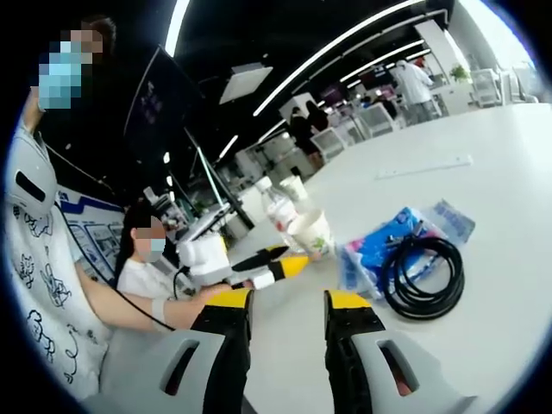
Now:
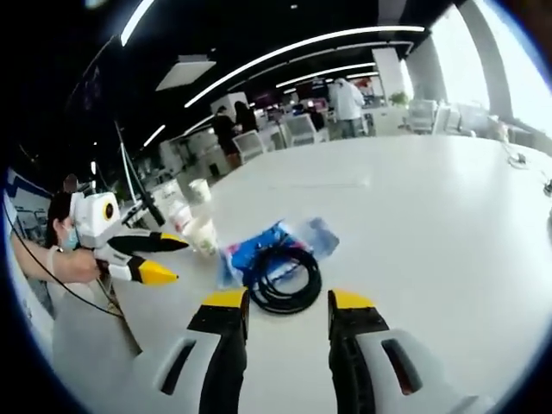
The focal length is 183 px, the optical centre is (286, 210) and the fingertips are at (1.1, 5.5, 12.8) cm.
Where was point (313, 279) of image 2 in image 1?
[459, 274]
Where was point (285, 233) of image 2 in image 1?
[419, 220]
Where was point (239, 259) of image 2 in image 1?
[370, 256]
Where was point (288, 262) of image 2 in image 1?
[425, 255]
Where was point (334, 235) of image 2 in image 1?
[468, 219]
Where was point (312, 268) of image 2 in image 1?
[455, 260]
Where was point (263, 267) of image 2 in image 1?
[400, 264]
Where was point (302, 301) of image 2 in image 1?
[449, 301]
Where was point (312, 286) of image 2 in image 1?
[458, 282]
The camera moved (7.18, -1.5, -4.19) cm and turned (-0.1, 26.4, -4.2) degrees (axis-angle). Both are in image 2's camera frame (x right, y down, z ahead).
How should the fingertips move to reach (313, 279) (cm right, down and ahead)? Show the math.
In image 1: (459, 274)
Lens distortion: too large to triangulate
Depth by eye ≈ 23.6 cm
Right of the camera ≈ 3.7 cm
Down from the camera ≈ 9.5 cm
From the fingertips = (right, down, depth) − fingertips = (3.7, 9.5, 23.6) − (1.1, 5.5, 12.8) = (2.6, 4.0, 10.8) cm
Between the fingers? no
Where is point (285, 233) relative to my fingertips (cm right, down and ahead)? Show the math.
In image 1: (419, 220)
Lens distortion: too large to triangulate
Depth by eye ≈ 29.6 cm
Right of the camera ≈ 0.0 cm
Down from the camera ≈ 3.7 cm
From the fingertips = (right, down, depth) − fingertips = (0.0, 3.7, 29.6) − (1.1, 5.5, 12.8) = (-1.1, -1.8, 16.8) cm
Between the fingers? no
